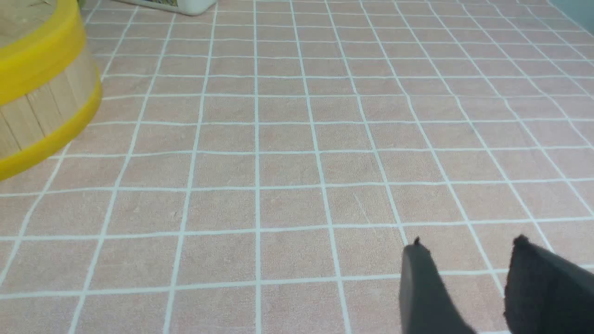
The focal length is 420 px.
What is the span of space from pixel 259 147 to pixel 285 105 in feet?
0.212

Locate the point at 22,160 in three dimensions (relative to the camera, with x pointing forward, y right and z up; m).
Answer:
(0.309, -0.201, 0.008)

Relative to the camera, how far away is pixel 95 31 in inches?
18.96

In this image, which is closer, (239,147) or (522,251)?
(522,251)

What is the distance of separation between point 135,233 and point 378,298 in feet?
0.527

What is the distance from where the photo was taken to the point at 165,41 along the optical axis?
1.547 ft

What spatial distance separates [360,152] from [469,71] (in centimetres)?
19.3

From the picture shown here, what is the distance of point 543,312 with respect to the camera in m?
0.102

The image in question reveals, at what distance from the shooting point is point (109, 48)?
1.491 ft

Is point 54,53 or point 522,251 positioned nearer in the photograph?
point 522,251

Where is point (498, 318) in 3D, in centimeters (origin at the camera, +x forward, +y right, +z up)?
(24.3, 11.5, -8.5)

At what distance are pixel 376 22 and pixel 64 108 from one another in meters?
0.380

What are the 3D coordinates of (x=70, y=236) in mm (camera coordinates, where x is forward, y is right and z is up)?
(273, -147, -43)

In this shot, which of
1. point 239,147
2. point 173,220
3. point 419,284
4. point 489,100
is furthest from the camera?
point 489,100

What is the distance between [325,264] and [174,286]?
0.092m

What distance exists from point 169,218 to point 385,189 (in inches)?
6.19

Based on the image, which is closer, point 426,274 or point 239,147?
point 426,274

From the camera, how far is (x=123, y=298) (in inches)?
9.59

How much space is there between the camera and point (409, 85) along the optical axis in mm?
428

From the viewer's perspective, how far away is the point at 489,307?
0.813 ft

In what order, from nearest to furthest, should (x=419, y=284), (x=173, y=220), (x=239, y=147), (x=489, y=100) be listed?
(x=419, y=284), (x=173, y=220), (x=239, y=147), (x=489, y=100)

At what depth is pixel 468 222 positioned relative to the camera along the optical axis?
296 millimetres

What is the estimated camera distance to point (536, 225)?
0.296 meters
